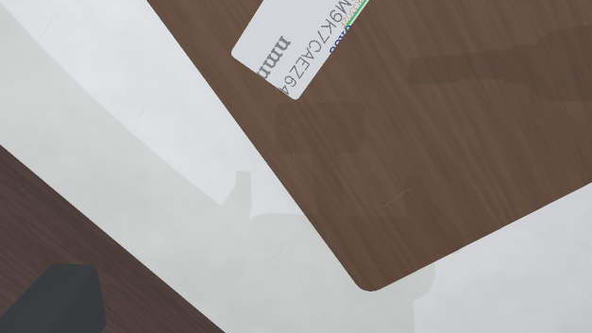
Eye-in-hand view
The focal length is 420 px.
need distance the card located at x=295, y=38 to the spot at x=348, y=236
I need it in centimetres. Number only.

15.4

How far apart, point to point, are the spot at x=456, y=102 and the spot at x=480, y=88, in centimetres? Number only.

1.7

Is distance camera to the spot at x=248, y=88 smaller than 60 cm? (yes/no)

yes

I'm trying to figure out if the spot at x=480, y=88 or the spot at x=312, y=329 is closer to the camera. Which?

spot at x=480, y=88

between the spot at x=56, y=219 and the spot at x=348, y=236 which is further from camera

spot at x=56, y=219

